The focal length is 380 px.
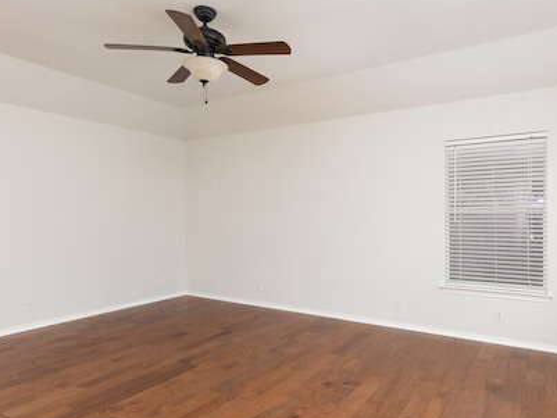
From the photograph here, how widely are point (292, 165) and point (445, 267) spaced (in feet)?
8.16

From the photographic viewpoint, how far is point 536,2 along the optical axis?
2.72 metres

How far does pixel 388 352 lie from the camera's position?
3689mm

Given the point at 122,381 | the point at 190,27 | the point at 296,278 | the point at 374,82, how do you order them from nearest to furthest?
the point at 190,27 → the point at 122,381 → the point at 374,82 → the point at 296,278

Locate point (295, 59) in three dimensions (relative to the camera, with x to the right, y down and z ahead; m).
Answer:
(0.18, -1.52, 3.87)

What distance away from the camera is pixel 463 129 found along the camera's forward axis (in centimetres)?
410

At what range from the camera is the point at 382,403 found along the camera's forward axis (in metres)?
2.67

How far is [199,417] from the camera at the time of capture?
2558 mm

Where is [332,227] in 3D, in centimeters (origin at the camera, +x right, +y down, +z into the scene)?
(75, 25, 508)

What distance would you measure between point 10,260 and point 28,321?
78 centimetres

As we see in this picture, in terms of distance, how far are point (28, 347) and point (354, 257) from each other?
3792 millimetres

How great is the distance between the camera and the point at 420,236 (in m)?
4.37

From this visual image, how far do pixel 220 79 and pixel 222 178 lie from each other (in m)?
2.02

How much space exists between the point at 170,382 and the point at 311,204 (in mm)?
2959

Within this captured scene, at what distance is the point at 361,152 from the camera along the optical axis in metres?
4.85

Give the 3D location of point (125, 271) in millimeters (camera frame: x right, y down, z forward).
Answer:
(-2290, 955, 5820)

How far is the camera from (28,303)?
476 cm

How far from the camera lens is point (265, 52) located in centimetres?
281

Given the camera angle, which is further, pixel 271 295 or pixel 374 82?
pixel 271 295

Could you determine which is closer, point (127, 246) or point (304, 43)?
point (304, 43)

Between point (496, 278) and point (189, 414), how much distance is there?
131 inches

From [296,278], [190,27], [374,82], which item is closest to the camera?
[190,27]

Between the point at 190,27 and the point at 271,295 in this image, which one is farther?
the point at 271,295
